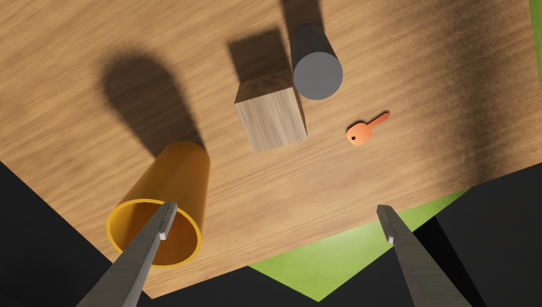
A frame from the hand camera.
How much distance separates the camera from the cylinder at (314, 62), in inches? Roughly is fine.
8 inches
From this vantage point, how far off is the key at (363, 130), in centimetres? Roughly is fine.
32 centimetres
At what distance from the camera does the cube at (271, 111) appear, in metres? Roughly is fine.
0.26 metres
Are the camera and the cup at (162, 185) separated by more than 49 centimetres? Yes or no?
no
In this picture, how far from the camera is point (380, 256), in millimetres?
1678 millimetres
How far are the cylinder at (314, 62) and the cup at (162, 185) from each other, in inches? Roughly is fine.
6 inches
